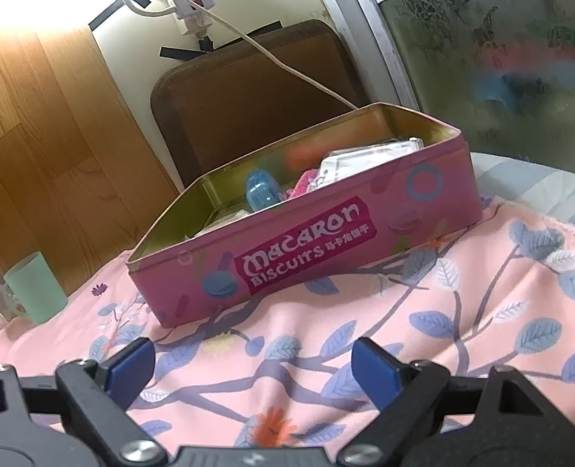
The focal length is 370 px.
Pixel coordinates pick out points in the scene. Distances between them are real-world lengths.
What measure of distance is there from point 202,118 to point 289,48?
0.655ft

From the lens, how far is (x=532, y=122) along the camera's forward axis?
43.1 cm

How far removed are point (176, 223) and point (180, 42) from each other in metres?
0.350

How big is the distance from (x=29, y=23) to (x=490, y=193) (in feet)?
2.366

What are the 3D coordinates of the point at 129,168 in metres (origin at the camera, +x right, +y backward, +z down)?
(-0.263, -0.587, -0.112)

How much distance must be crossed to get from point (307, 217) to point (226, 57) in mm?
439

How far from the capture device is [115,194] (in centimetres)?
59.4

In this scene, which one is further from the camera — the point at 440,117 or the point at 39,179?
the point at 440,117

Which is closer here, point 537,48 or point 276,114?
point 537,48

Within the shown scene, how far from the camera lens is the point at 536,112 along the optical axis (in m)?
0.414

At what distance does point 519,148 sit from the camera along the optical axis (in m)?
0.480

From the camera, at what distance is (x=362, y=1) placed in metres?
0.588

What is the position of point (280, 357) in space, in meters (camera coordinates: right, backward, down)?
(-0.003, -0.215, 0.074)

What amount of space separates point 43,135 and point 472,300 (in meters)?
0.637

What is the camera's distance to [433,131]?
33.7 cm

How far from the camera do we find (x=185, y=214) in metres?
0.476

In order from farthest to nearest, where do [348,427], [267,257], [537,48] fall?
[537,48], [267,257], [348,427]

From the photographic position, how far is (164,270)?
0.961 feet

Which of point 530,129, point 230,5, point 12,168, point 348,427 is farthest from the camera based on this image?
point 230,5

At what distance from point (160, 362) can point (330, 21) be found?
2.169ft

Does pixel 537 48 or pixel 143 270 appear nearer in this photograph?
pixel 143 270

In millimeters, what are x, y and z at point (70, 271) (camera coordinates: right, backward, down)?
(-393, -600, 67)

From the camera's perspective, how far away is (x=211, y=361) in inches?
9.89
